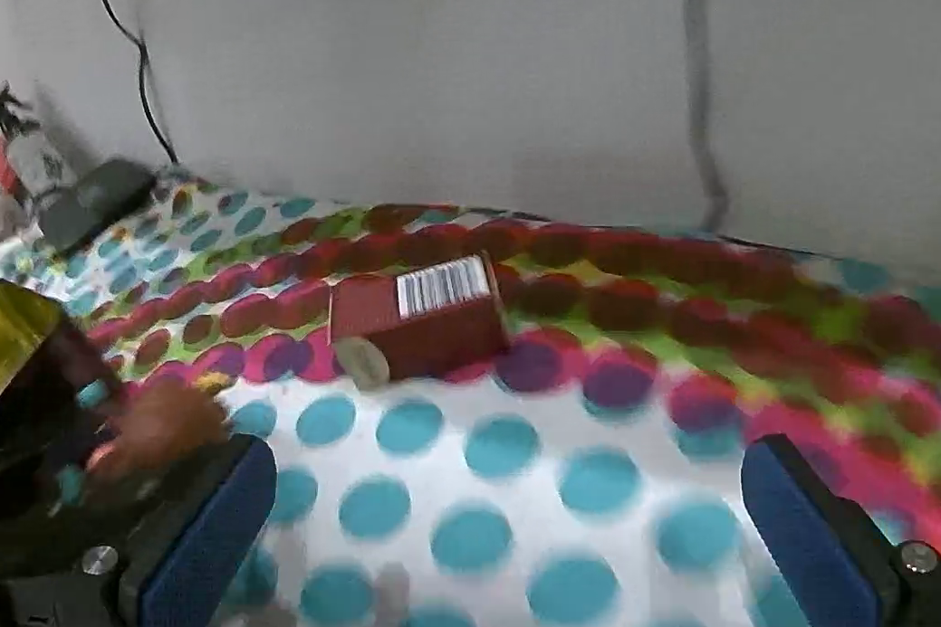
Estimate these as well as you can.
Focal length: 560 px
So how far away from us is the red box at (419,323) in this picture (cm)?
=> It's about 18.9 cm away.
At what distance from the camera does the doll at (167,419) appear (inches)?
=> Roughly 6.1 in from the viewpoint.
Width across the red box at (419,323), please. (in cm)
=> I'd estimate 3.9 cm.
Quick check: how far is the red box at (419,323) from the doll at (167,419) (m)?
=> Estimated: 0.095 m.
